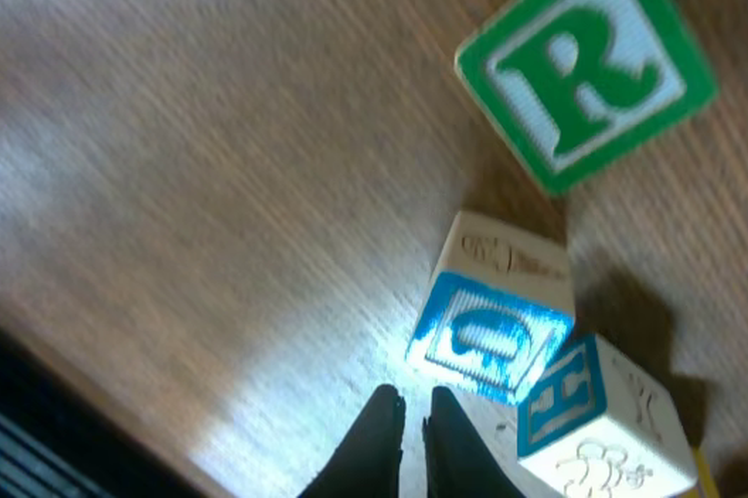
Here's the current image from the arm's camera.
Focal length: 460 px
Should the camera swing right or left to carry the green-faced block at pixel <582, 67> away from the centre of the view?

left

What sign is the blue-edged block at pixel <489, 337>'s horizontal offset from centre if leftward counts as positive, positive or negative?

negative

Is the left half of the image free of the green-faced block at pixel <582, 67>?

yes

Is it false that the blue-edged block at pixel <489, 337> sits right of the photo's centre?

no

